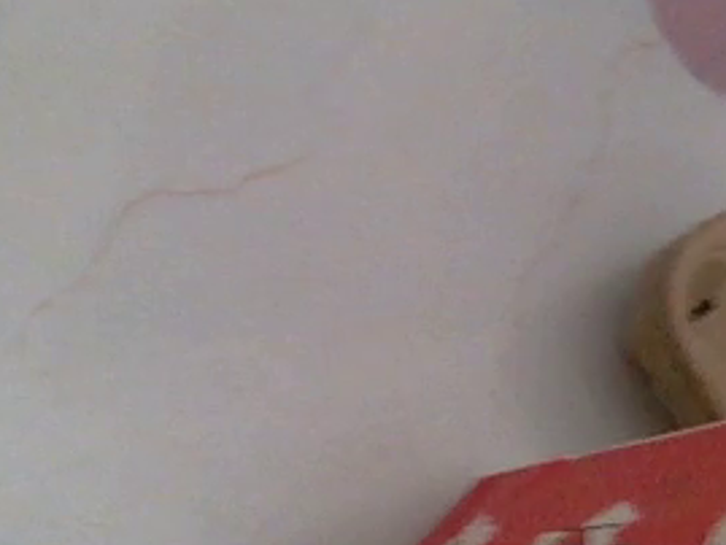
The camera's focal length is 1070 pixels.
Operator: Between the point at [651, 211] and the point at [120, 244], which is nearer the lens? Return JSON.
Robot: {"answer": "point at [120, 244]"}
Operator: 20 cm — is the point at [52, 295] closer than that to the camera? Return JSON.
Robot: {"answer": false}
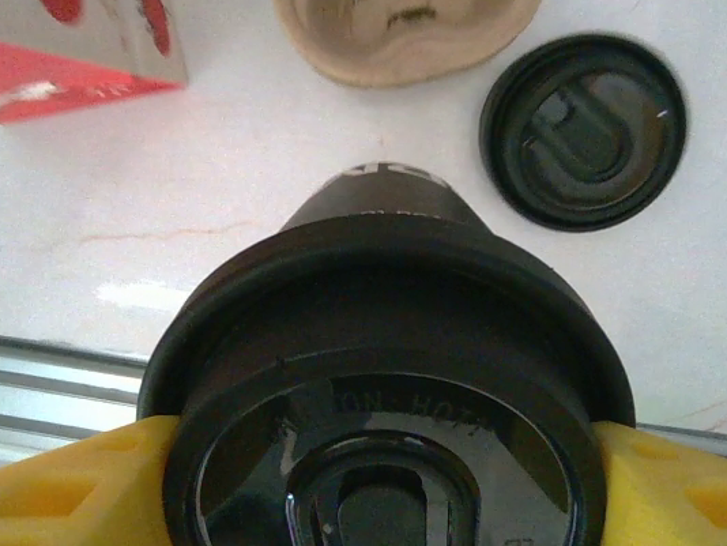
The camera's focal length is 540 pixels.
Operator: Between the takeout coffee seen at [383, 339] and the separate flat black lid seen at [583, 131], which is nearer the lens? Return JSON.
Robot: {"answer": "takeout coffee"}
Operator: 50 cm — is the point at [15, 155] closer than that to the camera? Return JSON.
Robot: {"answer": true}
